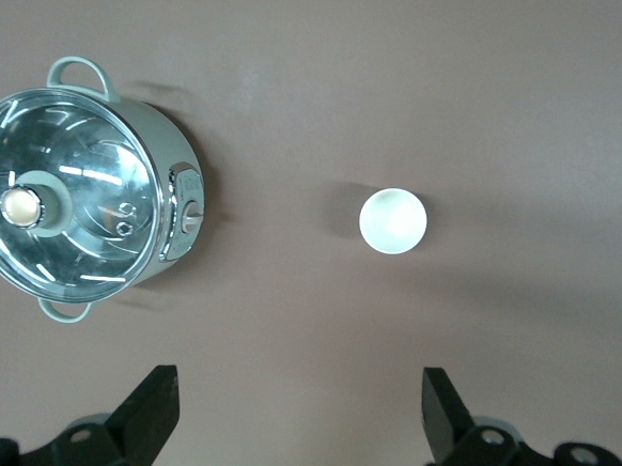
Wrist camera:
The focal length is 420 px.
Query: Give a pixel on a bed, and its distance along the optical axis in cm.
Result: Not in this picture
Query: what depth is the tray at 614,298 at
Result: No tray visible
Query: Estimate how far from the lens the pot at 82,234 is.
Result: 53.1 centimetres
